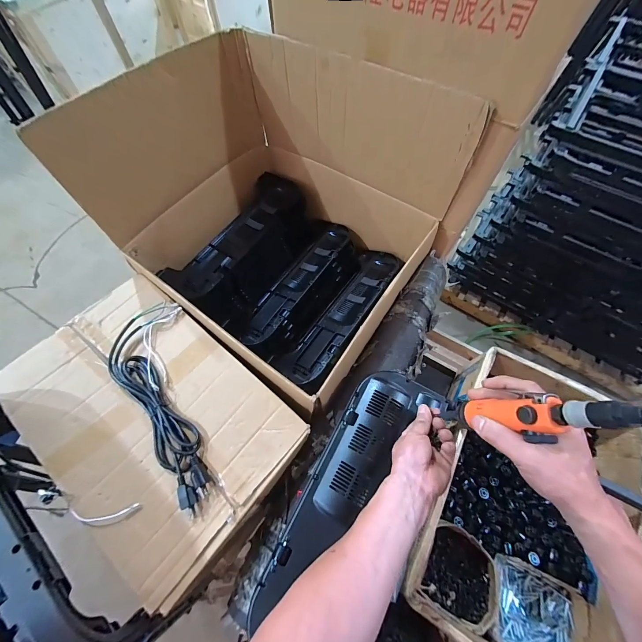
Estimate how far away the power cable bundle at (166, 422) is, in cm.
54.2
